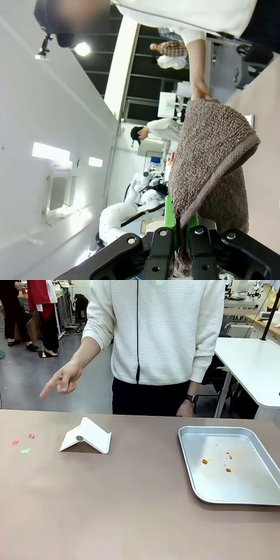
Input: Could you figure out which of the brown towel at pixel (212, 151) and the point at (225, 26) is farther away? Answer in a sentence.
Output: Of the brown towel at pixel (212, 151) and the point at (225, 26), the more distant from the viewpoint is the point at (225, 26).
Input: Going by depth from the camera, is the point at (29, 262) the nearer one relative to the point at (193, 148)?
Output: No.
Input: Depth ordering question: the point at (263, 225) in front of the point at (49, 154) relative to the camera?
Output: Yes.
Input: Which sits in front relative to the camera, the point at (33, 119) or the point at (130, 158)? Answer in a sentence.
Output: In the comparison between the point at (33, 119) and the point at (130, 158), the closer to the camera is the point at (33, 119).
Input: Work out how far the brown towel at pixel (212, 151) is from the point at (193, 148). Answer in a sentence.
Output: Between the brown towel at pixel (212, 151) and the point at (193, 148), the distance is 0.01 metres.
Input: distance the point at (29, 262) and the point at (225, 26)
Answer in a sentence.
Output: A string stretched from the point at (29, 262) to the point at (225, 26) would measure 3.06 metres.
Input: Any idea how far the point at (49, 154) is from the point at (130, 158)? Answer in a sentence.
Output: The real-world distance between the point at (49, 154) and the point at (130, 158) is approximately 3.56 metres.
